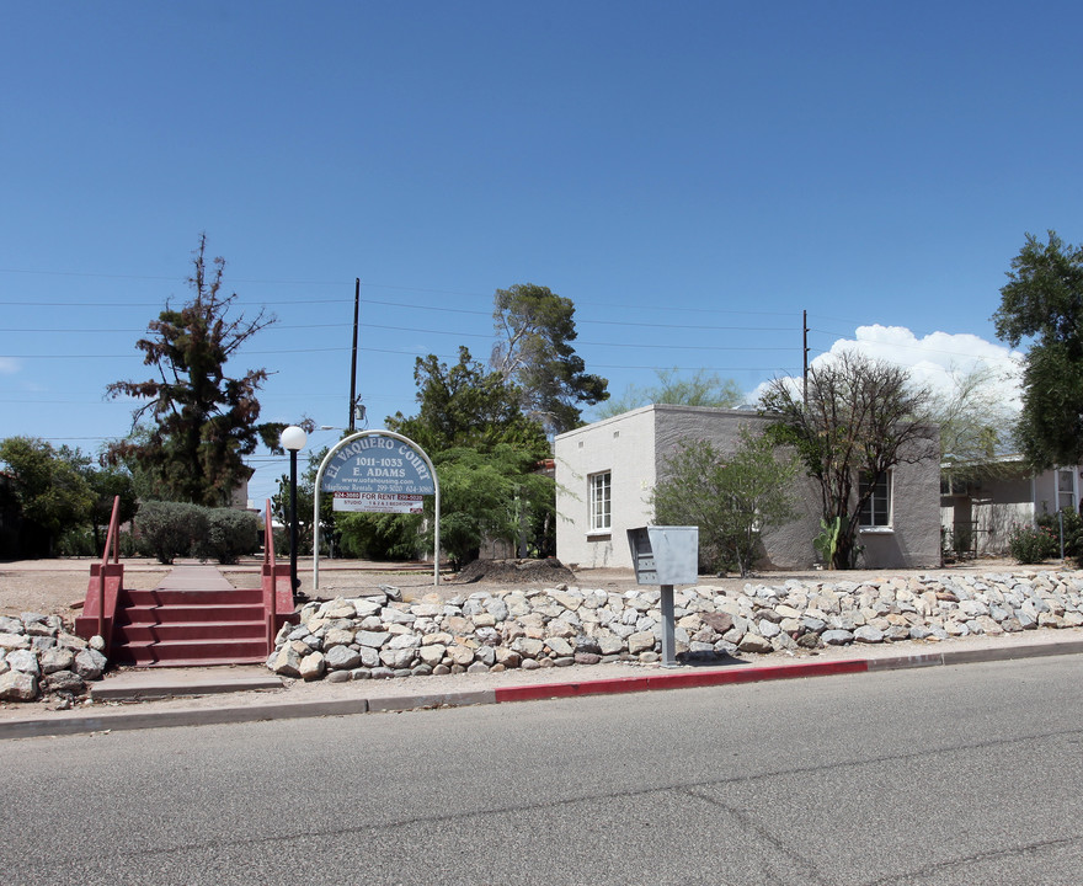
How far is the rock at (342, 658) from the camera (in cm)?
1016.4
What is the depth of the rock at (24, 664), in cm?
886.7
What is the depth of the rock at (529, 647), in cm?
1090.6
